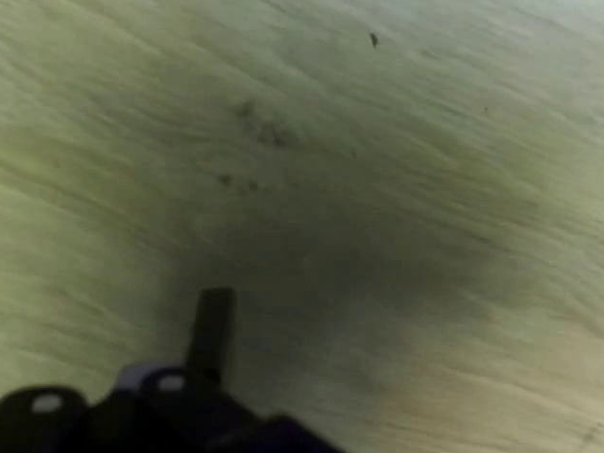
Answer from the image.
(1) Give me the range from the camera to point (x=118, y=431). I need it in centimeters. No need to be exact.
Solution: That's 11cm.
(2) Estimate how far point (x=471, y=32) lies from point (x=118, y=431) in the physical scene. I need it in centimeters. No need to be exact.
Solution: Around 21cm, point to point.
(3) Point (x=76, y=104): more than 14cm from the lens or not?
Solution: yes
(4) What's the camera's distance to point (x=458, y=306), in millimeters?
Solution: I'd estimate 297mm.
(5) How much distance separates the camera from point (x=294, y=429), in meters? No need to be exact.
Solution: It's 0.09m away.
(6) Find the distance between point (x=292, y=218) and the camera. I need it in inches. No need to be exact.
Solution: 11in.
